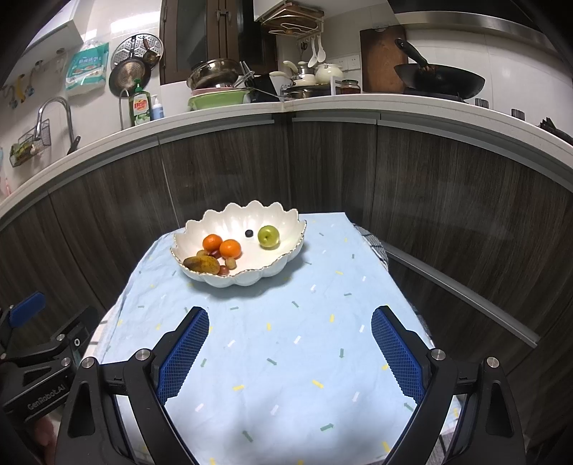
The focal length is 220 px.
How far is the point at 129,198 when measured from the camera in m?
0.52

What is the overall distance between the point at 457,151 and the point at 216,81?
0.98 metres

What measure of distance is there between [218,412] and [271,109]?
0.79 metres

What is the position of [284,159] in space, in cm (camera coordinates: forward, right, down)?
(78.5, -1.7, -32.7)

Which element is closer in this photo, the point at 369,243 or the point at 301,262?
the point at 301,262

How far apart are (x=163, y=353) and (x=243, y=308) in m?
0.29

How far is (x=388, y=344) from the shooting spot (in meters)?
0.09

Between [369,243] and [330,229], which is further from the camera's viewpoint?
[330,229]

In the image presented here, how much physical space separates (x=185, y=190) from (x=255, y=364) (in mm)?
561

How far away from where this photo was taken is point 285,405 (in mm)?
210

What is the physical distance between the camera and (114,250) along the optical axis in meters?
0.54

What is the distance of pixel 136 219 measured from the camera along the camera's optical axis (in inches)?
21.83

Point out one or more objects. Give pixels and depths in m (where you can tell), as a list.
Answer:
- green apple (269, 235): 0.464 m
- wok (439, 81)
- small dark berry (248, 233): 0.526 m
- brownish pear (201, 264): 0.367 m
- white scalloped bowl (276, 267): 0.365 m
- light blue cloth (287, 358): 0.271 m

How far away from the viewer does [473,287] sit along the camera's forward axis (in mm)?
369

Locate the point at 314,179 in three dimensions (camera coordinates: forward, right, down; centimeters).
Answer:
(71.2, 8.6, -22.4)

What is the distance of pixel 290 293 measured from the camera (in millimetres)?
377

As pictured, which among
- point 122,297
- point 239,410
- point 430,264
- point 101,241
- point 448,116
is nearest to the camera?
point 239,410

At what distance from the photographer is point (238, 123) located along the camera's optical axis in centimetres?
62.0
